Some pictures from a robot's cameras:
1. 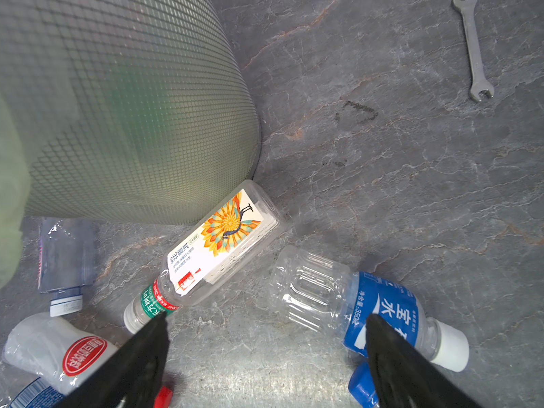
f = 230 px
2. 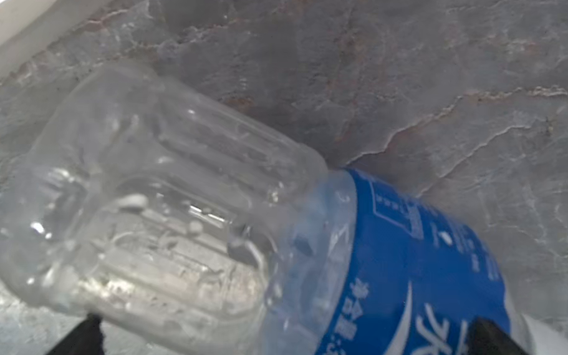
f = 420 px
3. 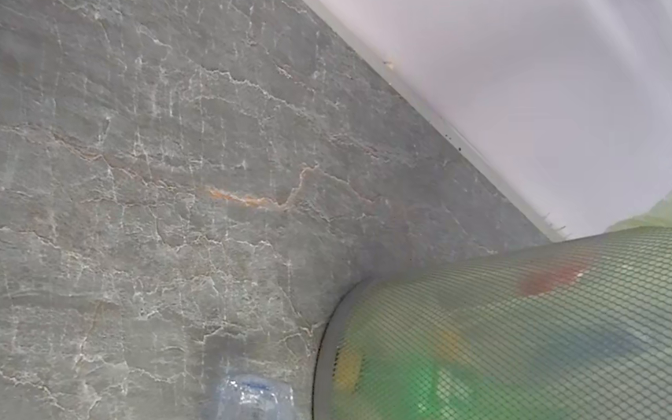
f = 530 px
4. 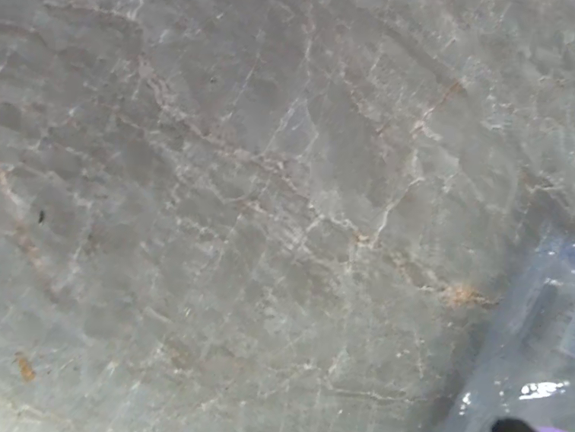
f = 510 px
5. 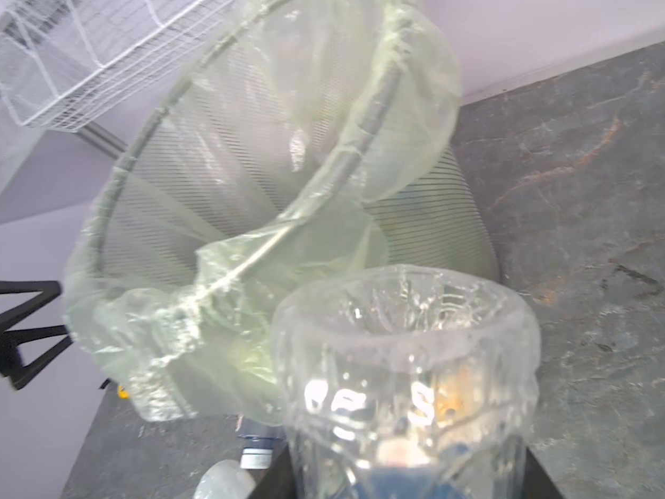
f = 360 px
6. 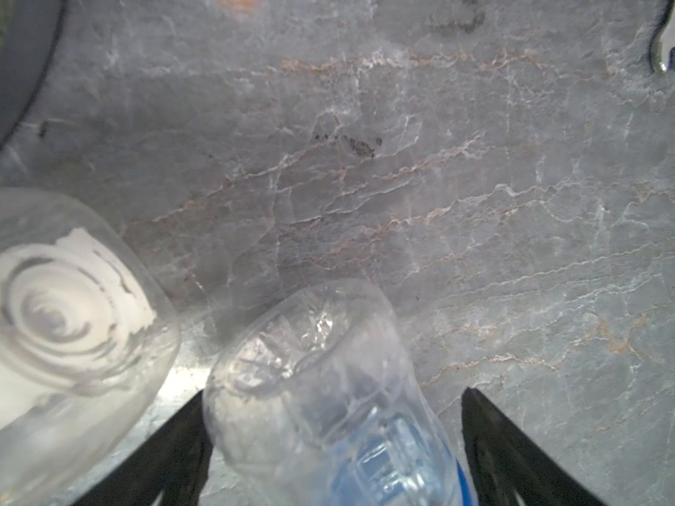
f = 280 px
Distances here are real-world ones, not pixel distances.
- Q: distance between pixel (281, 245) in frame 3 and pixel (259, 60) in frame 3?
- 13.5 cm
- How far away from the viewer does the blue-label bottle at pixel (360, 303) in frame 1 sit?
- 19.2 cm
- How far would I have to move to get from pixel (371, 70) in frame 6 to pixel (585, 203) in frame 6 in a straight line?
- 12.8 cm
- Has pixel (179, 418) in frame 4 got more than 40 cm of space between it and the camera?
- no
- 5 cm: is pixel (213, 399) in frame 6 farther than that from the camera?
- yes
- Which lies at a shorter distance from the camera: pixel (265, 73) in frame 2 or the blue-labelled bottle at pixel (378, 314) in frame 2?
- the blue-labelled bottle at pixel (378, 314) in frame 2
